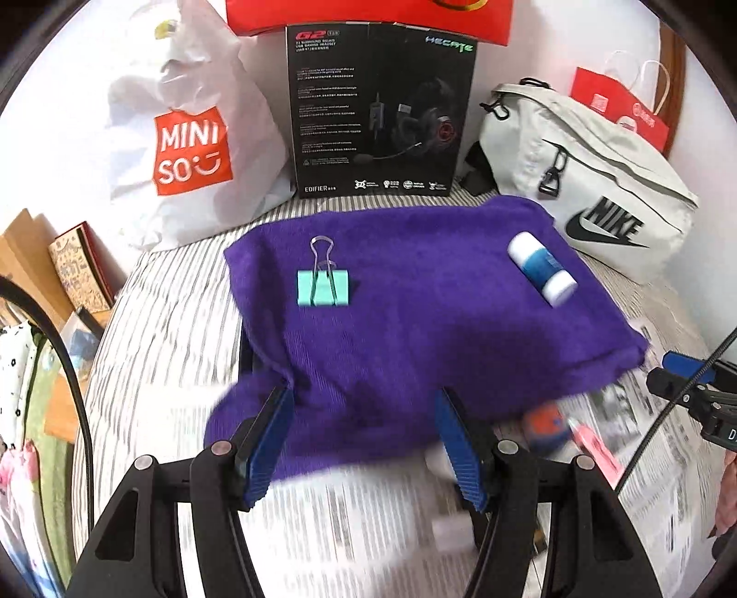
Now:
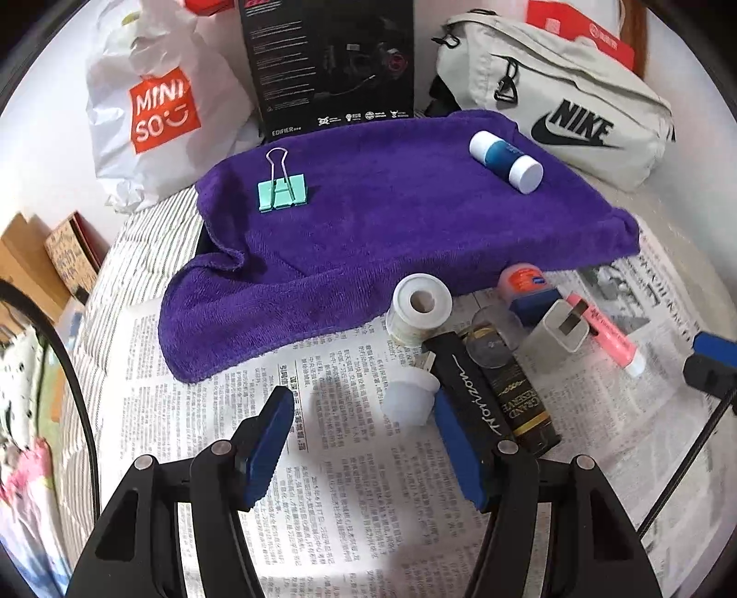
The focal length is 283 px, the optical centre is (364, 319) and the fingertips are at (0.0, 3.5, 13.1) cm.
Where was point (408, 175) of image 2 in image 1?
[451, 277]
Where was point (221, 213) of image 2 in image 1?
[259, 307]
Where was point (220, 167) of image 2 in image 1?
[254, 238]
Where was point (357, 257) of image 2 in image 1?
[402, 381]
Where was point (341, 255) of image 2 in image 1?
[385, 377]
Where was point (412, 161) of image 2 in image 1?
[454, 257]
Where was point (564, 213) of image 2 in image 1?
[587, 330]
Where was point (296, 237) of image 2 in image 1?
[339, 351]
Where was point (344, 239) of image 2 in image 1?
[388, 359]
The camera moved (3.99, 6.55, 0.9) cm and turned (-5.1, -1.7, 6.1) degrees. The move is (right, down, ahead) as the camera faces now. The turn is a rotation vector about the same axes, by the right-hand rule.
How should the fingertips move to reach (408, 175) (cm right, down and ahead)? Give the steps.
Match in image 1: (451, 277)
Lens distortion: too large to triangulate
Estimated depth ≈ 23.5 cm
Right of the camera ≈ 4.1 cm
Down from the camera ≈ -13.3 cm
From the fingertips = (right, down, depth) − fingertips = (4.1, -13.3, 23.5) − (0.0, 3.5, 13.1) = (4.1, -16.8, 10.4) cm
Between the fingers? no
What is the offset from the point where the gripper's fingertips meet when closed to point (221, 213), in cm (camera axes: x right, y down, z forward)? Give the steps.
Match in image 1: (259, 307)
Lens distortion: too large to triangulate
Estimated depth ≈ 18.9 cm
Right of the camera ≈ -11.1 cm
Down from the camera ≈ -8.3 cm
From the fingertips = (right, down, depth) − fingertips = (-11.1, -8.3, 18.9) − (0.0, 3.5, 13.1) = (-11.1, -11.8, 5.8) cm
Between the fingers? no
